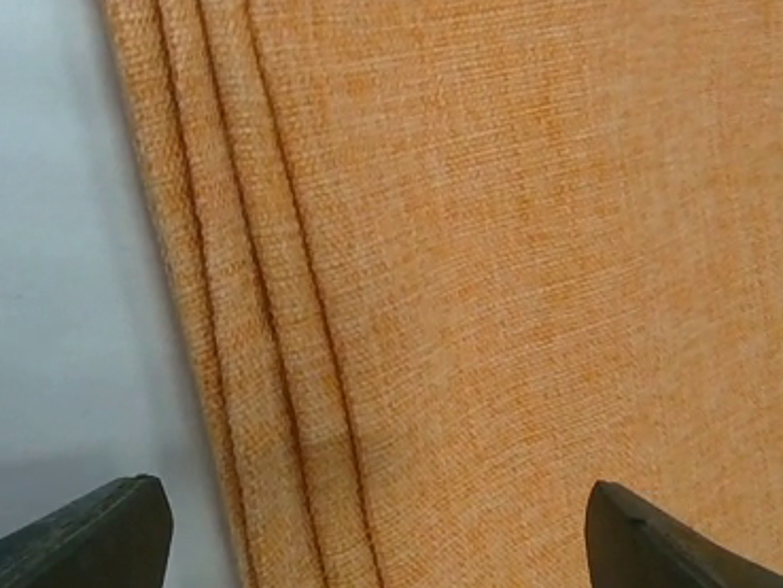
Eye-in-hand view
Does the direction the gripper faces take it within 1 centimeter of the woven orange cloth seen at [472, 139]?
No
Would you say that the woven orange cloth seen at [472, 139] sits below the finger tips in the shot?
No
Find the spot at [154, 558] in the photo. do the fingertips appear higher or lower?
Higher
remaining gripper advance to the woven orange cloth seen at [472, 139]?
10.4 centimeters
